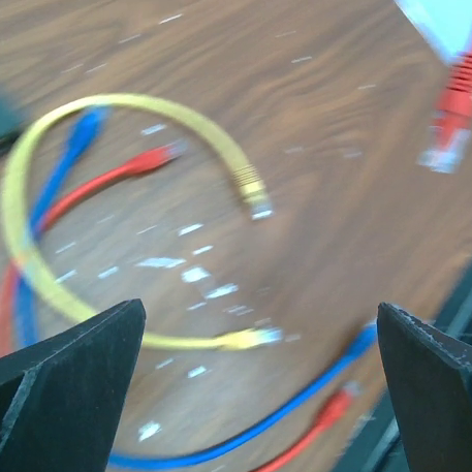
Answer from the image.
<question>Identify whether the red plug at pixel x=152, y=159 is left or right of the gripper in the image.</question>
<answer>left</answer>
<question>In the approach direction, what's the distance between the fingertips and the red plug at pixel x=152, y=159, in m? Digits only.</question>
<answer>0.164</answer>
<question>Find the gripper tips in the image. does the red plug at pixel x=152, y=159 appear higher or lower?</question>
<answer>higher</answer>
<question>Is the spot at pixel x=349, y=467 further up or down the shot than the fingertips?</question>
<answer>down</answer>
